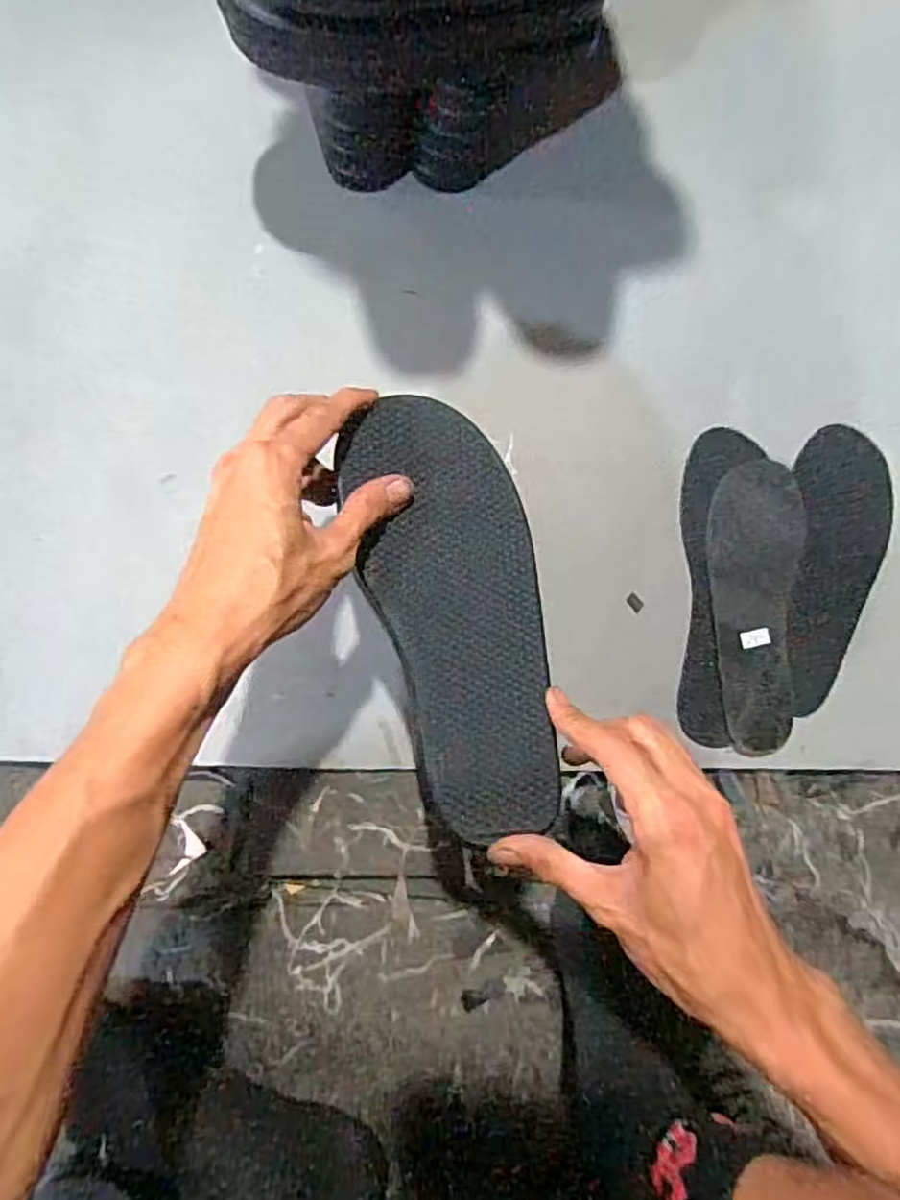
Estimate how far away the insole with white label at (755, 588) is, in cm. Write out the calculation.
Edge pixels: (755, 460), (755, 757)
Real size ≈ 23.7 cm
Size in the image = 757 - 460 = 297 px
Focal length ≈ 700 px
Distance from the camera = focal length × real size / size in the image = 700 × 23.7 / 297 = 55.9 cm
